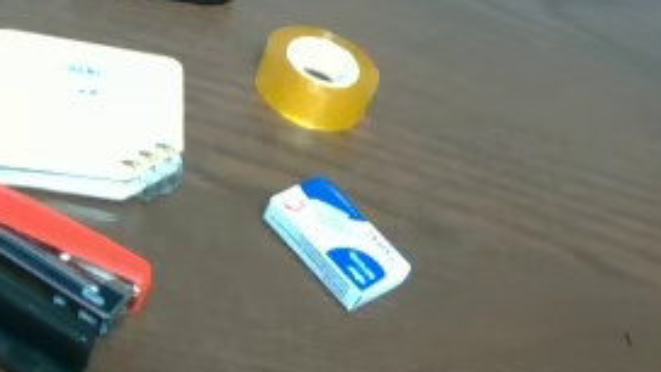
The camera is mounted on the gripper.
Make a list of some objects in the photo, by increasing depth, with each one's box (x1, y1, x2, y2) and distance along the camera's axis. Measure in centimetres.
- white eraser: [265, 177, 411, 311], 30.2 cm
- yellow tape roll: [255, 24, 379, 131], 35.4 cm

